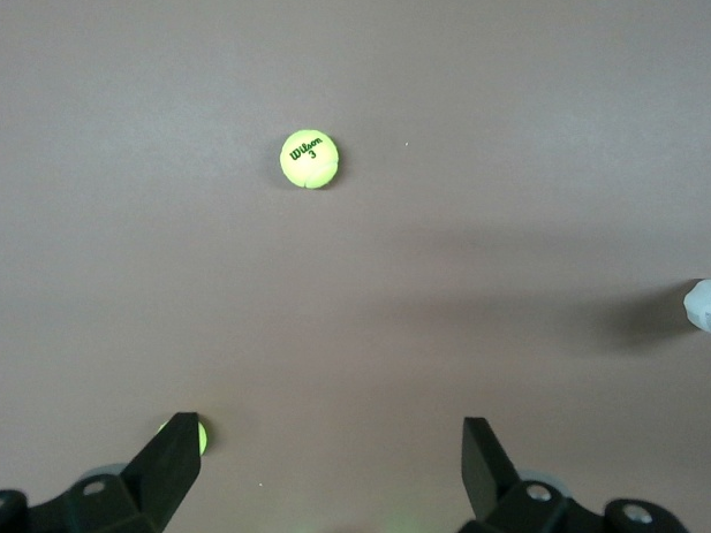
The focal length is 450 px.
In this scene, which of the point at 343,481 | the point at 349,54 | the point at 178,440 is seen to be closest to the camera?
the point at 178,440

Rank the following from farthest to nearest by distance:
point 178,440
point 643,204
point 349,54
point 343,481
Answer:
point 343,481 → point 643,204 → point 349,54 → point 178,440

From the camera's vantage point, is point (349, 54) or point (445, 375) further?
point (445, 375)

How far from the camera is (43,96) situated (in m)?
0.552

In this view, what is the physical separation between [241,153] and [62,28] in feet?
0.828

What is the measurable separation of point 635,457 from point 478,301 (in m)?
0.350

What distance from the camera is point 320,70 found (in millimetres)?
550

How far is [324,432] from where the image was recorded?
642 millimetres

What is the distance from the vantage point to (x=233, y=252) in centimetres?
59.1

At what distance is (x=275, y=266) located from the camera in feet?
1.954

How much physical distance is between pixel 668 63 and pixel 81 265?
2.615 ft

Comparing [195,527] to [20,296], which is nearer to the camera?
[20,296]

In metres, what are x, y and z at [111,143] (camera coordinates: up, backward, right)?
(0.155, -0.564, -0.308)

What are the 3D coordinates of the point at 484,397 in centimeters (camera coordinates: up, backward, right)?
(-18.8, -63.4, 18.5)

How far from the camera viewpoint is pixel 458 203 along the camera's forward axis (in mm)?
582

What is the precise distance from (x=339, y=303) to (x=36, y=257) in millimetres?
406

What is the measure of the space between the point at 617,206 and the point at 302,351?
0.465 meters

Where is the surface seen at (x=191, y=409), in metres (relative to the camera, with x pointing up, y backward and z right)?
(-0.204, -0.633, -0.233)

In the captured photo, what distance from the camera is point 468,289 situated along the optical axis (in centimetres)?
60.4

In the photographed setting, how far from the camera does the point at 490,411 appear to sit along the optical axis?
638 mm

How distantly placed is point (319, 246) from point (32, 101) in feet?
1.297

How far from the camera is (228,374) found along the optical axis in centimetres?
62.4

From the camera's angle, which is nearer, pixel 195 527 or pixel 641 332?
pixel 641 332
